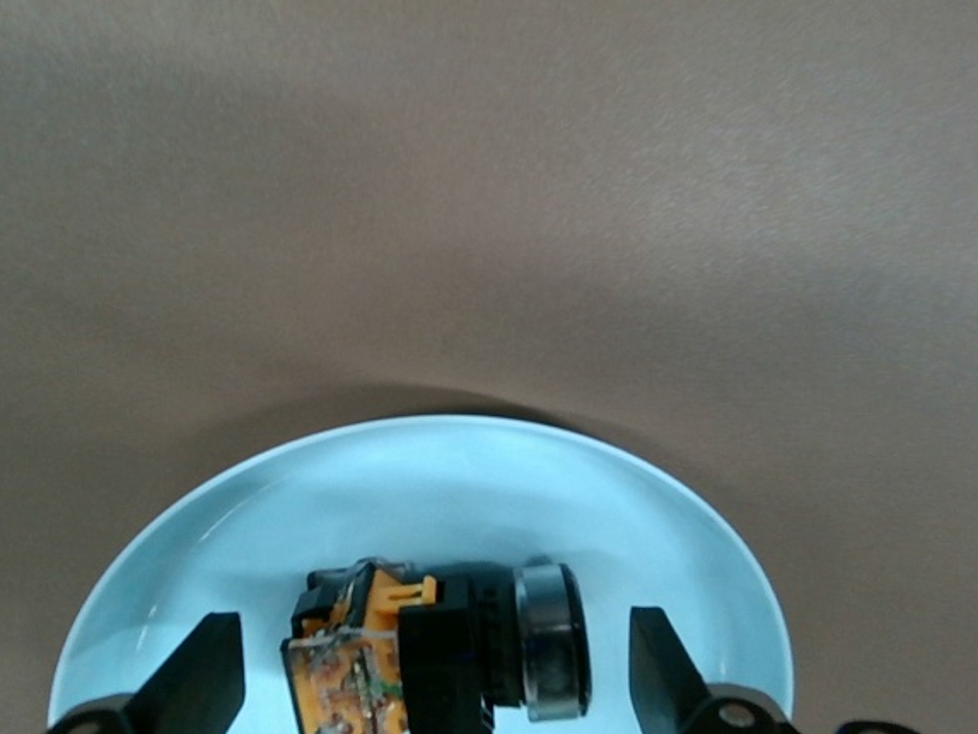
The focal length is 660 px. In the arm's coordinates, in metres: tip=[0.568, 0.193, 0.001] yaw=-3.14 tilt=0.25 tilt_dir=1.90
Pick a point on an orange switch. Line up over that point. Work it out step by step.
Orange switch: at (427, 663)
Spot straight below the gripper: (440, 622)
Offset right in the image ≈ -0.003 m
Offset up in the image ≈ 0.005 m (measured in the arm's xy plane; from this camera angle, the point appears below the landing spot)
Image right, in the arm's axes = (cos(yaw), sin(yaw)) = (cos(-3.14), sin(-3.14)) = (-1.000, -0.002)
Image up, in the arm's axes = (-sin(yaw), cos(yaw)) = (0.002, -1.000)
Move = offset right * image right + offset up * image up = -0.003 * (-1.000, -0.002) + 0.005 * (0.002, -1.000) = (0.003, -0.005) m
Target = tip + move = (0.568, 0.193) + (0.003, -0.005) = (0.571, 0.188) m
Length of the move = sqrt(0.003^2 + (-0.005)^2) = 0.006 m
Lined up before the move (within 0.02 m)? 0.006 < 0.02, so yes
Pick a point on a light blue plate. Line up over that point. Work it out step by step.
Light blue plate: at (444, 477)
Spot straight below the gripper: (440, 622)
Offset right in the image ≈ 0.003 m
Offset up in the image ≈ 0.036 m
Image right, in the arm's axes = (cos(yaw), sin(yaw)) = (cos(-3.14), sin(-3.14)) = (-1.000, -0.002)
Image up, in the arm's axes = (-sin(yaw), cos(yaw)) = (0.002, -1.000)
Move = offset right * image right + offset up * image up = 0.003 * (-1.000, -0.002) + 0.036 * (0.002, -1.000) = (-0.003, -0.036) m
Target = tip + move = (0.568, 0.193) + (-0.003, -0.036) = (0.565, 0.157) m
Length of the move = sqrt((-0.003)^2 + (-0.036)^2) = 0.036 m
Lined up before the move (within 0.02 m)? 0.036 >= 0.02, so no
